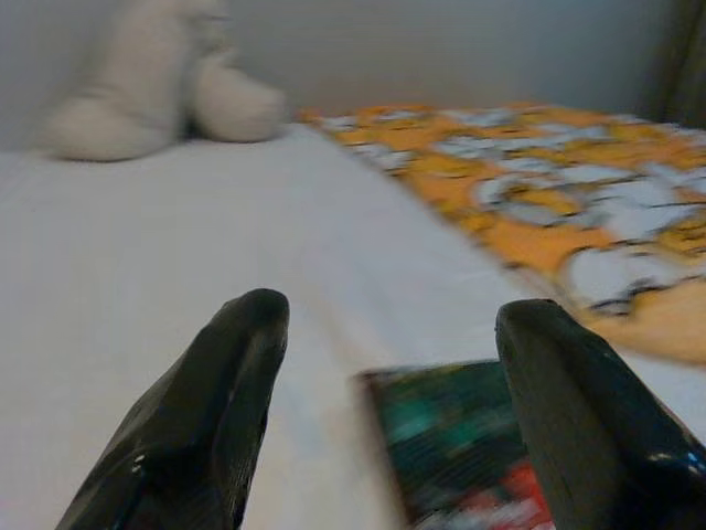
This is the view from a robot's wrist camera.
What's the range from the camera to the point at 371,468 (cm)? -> 27.3 centimeters
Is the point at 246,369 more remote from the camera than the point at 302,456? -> nope
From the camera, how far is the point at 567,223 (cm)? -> 58.0 centimeters
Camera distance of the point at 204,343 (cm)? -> 7.7 centimeters
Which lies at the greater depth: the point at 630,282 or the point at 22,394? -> the point at 630,282
